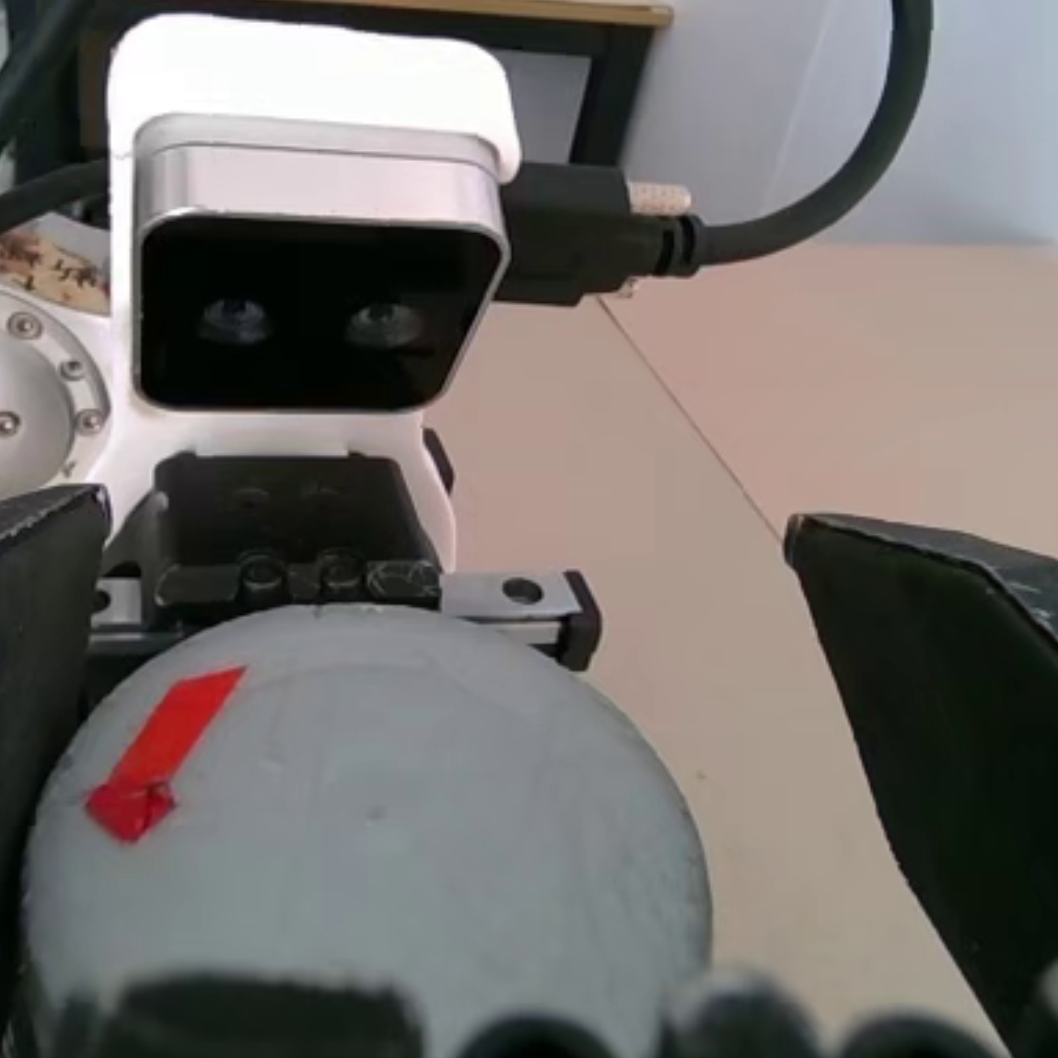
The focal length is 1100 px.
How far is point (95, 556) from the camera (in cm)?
9.2
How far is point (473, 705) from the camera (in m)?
0.08
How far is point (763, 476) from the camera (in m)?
0.50
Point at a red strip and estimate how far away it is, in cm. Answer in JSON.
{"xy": [133, 799], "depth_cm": 7.5}
